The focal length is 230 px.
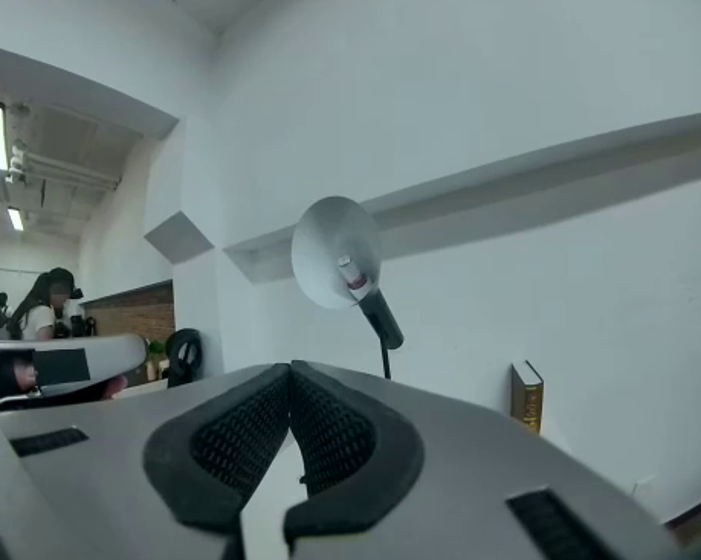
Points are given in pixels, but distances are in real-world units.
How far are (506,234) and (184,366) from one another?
1.112 meters

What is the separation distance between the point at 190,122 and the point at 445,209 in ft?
3.668

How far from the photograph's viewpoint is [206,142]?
2.671ft

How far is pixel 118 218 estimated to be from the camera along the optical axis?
5.596 ft

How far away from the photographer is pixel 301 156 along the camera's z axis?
69.1cm

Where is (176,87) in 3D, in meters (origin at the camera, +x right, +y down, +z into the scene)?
(-0.846, -0.985, 0.713)

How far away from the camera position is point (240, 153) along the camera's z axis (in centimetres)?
81.0

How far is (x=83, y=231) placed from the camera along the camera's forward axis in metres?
3.078

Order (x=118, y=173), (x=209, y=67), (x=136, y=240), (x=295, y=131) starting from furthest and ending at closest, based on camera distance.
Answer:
(x=118, y=173) > (x=136, y=240) > (x=209, y=67) > (x=295, y=131)

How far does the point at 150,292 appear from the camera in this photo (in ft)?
4.893

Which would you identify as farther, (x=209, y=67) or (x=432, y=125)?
(x=209, y=67)

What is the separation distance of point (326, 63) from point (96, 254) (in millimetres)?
3998

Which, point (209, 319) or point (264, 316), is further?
point (264, 316)

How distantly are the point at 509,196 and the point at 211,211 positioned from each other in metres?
1.070

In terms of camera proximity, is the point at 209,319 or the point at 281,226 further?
the point at 209,319

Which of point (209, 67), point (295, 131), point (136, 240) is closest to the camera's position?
point (295, 131)

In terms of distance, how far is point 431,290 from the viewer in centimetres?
71.0

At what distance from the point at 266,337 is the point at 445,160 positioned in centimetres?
90.1

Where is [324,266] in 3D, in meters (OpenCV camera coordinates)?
(-0.040, -0.021, 0.361)

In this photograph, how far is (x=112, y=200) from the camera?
1.935 metres

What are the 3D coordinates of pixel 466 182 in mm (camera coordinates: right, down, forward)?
(338, -263, 609)

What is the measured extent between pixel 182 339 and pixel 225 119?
3.461 feet

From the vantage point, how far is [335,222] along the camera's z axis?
0.336 meters
